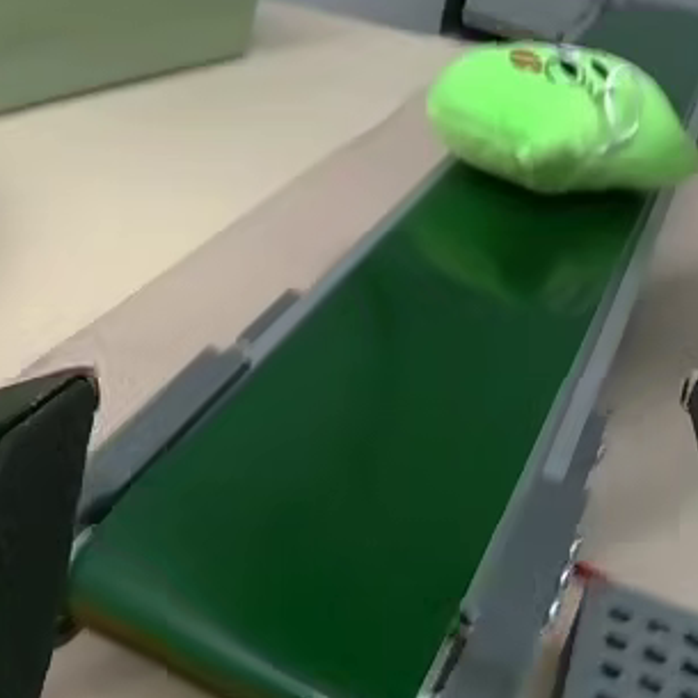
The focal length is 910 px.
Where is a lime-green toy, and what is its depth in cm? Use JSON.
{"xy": [564, 117], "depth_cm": 31.7}
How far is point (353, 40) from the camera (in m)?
0.76
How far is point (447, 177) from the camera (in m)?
0.36
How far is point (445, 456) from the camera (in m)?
0.23
